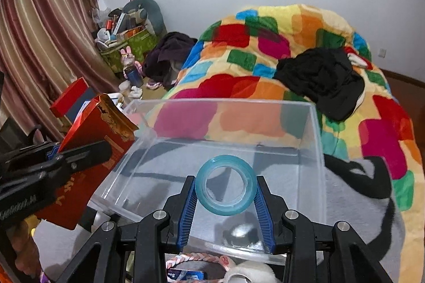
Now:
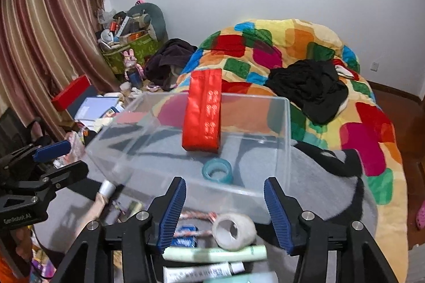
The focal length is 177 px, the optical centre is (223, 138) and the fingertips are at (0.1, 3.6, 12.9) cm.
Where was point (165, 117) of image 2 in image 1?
[162, 127]
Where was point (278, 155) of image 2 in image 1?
[301, 174]
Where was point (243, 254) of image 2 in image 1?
out of view
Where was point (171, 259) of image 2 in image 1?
out of view
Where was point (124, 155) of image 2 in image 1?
[118, 176]
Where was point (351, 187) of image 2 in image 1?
[381, 210]
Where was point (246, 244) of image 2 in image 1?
out of view
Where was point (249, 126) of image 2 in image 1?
[264, 136]
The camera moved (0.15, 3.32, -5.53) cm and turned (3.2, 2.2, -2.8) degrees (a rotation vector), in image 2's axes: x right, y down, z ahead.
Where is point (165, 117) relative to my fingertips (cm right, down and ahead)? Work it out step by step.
Same point in image 1: (162, 127)
Lens distortion: small
Without the rotation = (162, 127) rotated by (-3.2, -2.2, 2.8) degrees = (155, 134)
Shift in y = 134 - 117 = 17 px
Pixels from centre = 134 - 138 = -4 px
Depth = (focal length × move down - pixels from centre × move ahead) / shift = (177 × 3.32 - (-4) × (-5.53)) / 17 = (587.64 - 22.12) / 17 = 565.52 / 17 = 33.3 cm
Right of the camera ≈ -11.2 cm
Down from the camera ≈ -4.0 cm
Offset = (right, down, depth) - fingertips = (-11.2, -4.0, 33.3) - (0.1, 3.6, 12.9) = (-11.3, -7.6, 20.4) cm
Between the fingers? no
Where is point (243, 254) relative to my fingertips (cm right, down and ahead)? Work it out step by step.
Same point in image 1: out of view, so can't triangulate
Depth by eye ≈ 14.4 cm
Right of the camera ≈ 2.0 cm
Down from the camera ≈ 11.3 cm
Offset = (right, down, depth) - fingertips = (2.0, 11.3, 14.4) - (0.1, 3.6, 12.9) = (1.9, 7.7, 1.5) cm
Between the fingers? no
